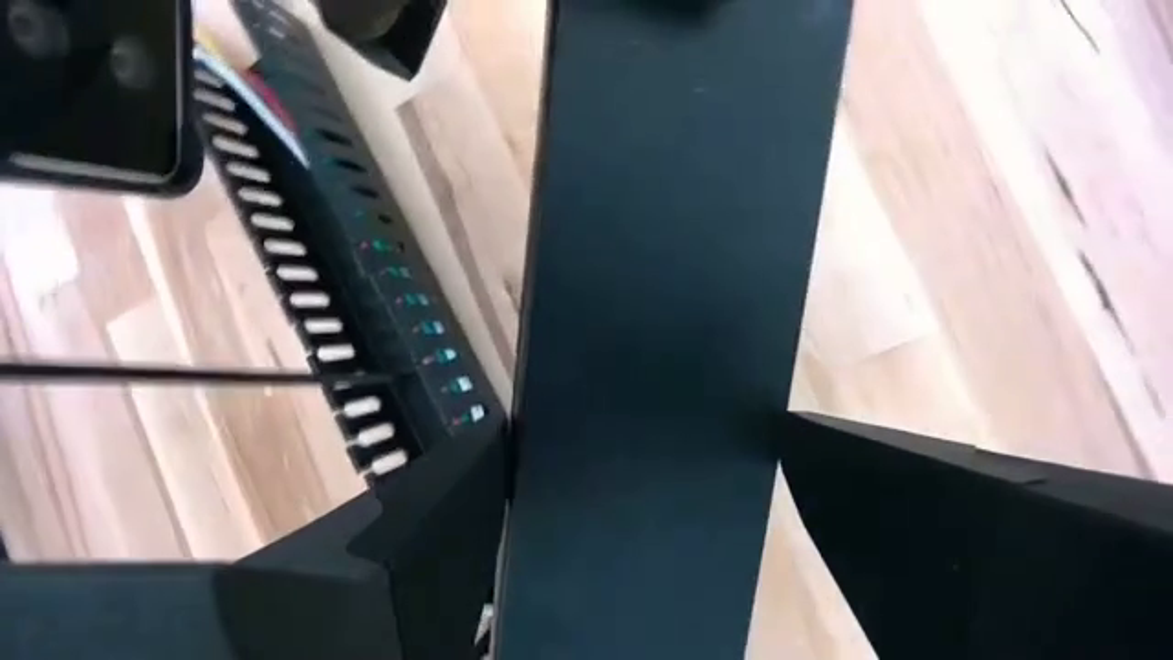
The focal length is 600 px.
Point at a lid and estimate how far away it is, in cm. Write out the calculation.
Position in the image: (669, 292)
Edge pixels: (526, 316), (796, 341)
Size in pixels = √((796 - 526)² + (341 - 316)²) = 271 px
Physical size ≈ 4.8 cm
Distance from the camera = focal length · physical size / size in pixels = 600 · 4.8 / 271 = 10.6 cm
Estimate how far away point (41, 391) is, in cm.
36.0
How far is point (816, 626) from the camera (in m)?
0.248
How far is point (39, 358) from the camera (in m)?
0.359
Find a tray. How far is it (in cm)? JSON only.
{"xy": [339, 314], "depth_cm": 28.5}
